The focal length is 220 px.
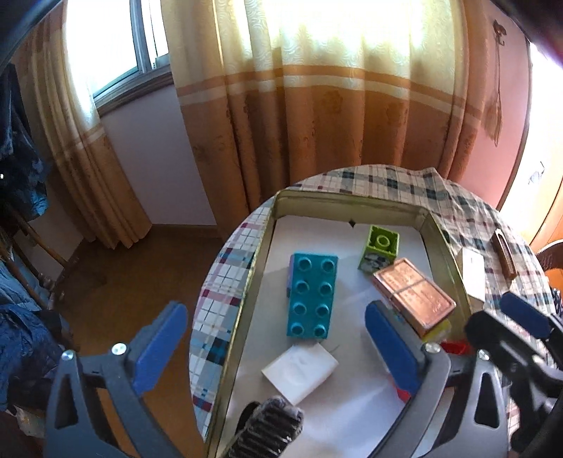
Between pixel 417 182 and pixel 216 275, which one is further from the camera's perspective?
pixel 417 182

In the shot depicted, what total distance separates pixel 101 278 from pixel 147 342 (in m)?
1.364

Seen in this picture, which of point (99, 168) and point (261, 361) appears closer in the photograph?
point (261, 361)

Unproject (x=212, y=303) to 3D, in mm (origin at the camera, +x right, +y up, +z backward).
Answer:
(-64, -63, -204)

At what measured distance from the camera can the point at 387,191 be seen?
12.45 inches

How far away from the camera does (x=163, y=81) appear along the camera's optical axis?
55.2 centimetres

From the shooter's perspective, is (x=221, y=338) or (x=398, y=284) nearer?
(x=398, y=284)

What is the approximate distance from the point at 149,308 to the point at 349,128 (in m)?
1.079

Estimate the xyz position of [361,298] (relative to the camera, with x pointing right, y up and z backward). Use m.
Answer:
(0.082, -0.055, -0.189)

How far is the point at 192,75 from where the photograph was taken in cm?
44.0

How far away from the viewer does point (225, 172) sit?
660 millimetres

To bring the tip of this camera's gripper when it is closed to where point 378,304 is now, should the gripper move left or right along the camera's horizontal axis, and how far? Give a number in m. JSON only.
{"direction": "right", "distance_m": 0.052}

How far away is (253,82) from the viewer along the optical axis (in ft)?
1.595

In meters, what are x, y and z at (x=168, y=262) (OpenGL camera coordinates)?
(-0.560, -0.111, -1.025)

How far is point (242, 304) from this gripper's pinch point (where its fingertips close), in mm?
27

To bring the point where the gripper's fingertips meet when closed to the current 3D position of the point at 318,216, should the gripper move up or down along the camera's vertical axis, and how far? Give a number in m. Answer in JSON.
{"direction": "up", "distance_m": 0.066}

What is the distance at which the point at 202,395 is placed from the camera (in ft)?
0.458

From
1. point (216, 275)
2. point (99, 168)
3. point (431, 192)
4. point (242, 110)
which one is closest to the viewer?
point (216, 275)

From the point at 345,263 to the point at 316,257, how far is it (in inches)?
3.62

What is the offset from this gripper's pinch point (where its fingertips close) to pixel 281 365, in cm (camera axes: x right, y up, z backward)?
(0.5, -5.2, -0.2)

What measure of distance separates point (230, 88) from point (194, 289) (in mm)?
817

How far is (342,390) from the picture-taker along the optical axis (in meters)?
0.133

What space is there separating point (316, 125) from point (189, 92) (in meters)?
0.393

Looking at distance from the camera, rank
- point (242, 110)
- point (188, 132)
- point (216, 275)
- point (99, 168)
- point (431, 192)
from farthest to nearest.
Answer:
1. point (99, 168)
2. point (188, 132)
3. point (242, 110)
4. point (431, 192)
5. point (216, 275)

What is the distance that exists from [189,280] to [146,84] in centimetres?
89.1

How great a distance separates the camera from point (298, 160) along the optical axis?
0.621 meters

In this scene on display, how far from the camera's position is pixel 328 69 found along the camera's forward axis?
43.6cm
